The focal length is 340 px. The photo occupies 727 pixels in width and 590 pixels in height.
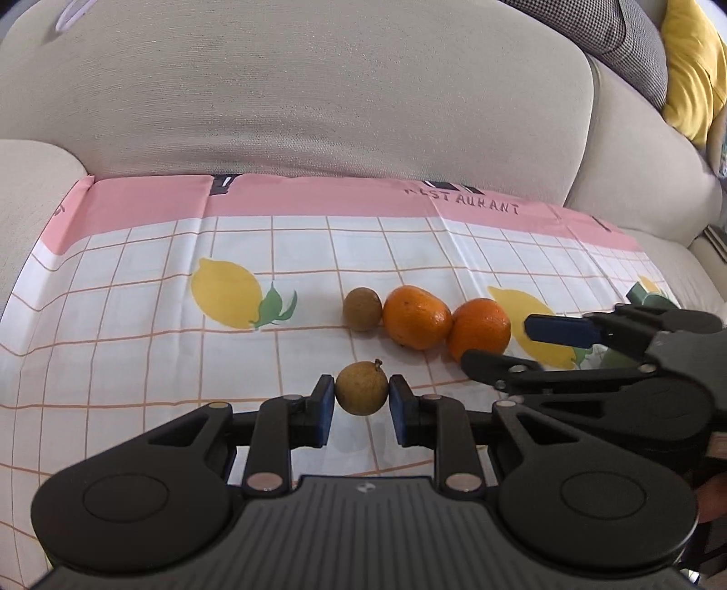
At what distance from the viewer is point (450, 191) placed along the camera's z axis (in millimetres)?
405

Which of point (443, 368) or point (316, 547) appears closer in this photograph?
point (316, 547)

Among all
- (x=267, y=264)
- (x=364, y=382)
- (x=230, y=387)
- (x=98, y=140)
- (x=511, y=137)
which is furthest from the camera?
(x=511, y=137)

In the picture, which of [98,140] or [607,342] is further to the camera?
[98,140]

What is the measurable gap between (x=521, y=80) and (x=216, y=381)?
0.512m

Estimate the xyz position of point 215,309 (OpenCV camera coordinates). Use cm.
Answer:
(-10.4, 0.4, 21.9)

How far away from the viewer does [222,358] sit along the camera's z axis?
199 millimetres

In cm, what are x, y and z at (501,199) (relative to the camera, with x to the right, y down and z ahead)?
(18.5, -14.0, 41.8)

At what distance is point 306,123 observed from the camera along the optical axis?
0.349 metres

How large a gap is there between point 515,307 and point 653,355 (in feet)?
0.529

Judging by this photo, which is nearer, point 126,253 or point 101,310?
point 101,310

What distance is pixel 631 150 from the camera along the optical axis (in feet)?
1.537

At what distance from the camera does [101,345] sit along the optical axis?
18.7 cm

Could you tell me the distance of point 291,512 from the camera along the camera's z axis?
0.166 feet

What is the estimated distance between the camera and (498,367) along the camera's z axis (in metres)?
0.170

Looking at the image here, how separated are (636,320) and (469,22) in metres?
0.408

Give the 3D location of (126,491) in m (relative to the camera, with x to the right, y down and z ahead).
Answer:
(-0.047, 0.037, 0.047)

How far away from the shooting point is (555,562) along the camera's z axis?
1.40 inches

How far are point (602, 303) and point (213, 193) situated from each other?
1.456ft

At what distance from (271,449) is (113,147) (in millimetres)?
429

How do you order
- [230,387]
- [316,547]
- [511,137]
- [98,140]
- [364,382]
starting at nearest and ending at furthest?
[316,547] → [364,382] → [230,387] → [98,140] → [511,137]

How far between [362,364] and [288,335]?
86 mm

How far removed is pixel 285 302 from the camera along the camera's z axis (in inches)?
9.32
